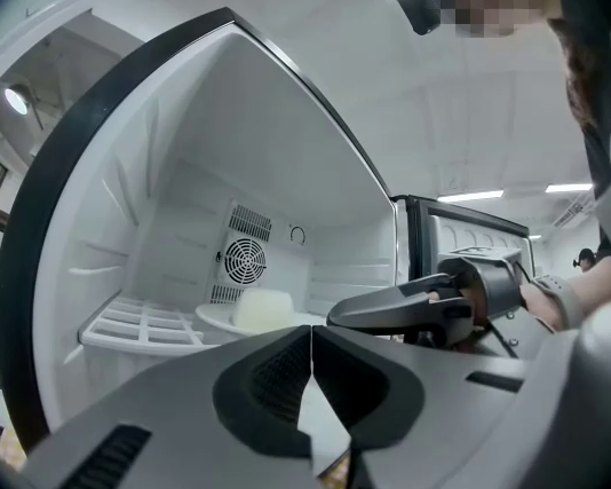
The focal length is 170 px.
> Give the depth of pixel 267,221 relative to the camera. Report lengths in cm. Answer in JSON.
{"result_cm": 34.5}
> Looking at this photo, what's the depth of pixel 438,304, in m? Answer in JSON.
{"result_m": 0.098}
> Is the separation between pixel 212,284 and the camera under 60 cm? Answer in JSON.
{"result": true}
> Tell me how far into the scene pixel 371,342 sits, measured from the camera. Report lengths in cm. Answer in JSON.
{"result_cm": 7.9}
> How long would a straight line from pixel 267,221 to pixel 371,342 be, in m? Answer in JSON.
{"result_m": 0.304}
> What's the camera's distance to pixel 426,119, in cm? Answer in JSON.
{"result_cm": 172.4}
